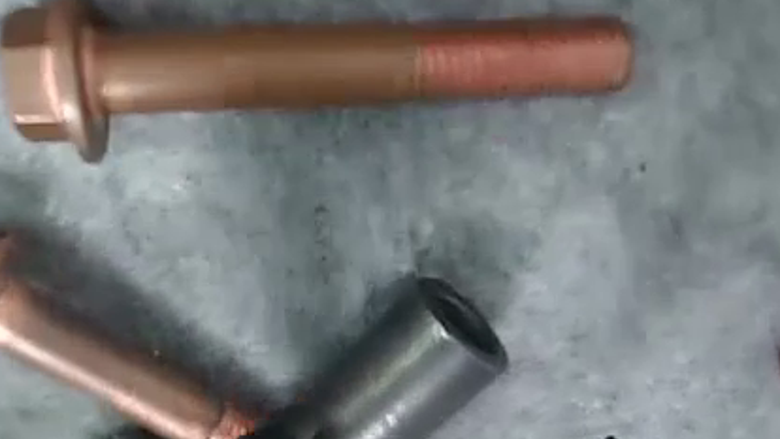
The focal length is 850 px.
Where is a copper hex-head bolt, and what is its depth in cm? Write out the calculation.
Location: (74, 70)
Opposite edges: (2, 70), (507, 97)
Size in the image = √((507 - 2)² + (97 - 70)²) = 506 px
Real size ≈ 6.0 cm
Depth = focal length × real size / size in the image = 850 × 6.0 / 506 = 10.1 cm
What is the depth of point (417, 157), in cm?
11.8
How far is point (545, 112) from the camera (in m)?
0.116
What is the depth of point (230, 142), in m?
0.116
